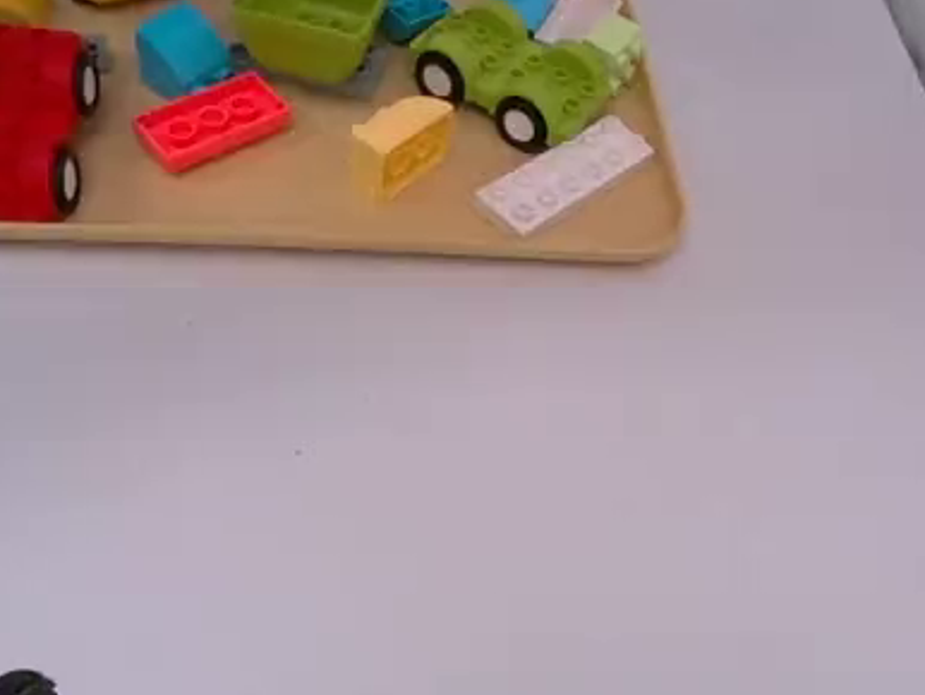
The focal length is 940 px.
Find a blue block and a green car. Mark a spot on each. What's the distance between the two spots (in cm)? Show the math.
Blue block: at (183, 44), depth ≈ 43.3 cm
Green car: at (516, 73), depth ≈ 46.6 cm
Offset across the image ≈ 15.4 cm
Depth offset = 46.6 − 43.3 = 3.3 cm
Distance = √(offset across the image² + depth offset²) = √(15.4² + 3.3²) = 15.7 cm
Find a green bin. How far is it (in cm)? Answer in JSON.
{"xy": [312, 10], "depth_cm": 46.9}
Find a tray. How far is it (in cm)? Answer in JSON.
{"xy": [260, 204], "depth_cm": 42.0}
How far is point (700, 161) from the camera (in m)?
0.492
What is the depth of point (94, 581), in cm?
31.7
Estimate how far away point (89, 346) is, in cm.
36.8
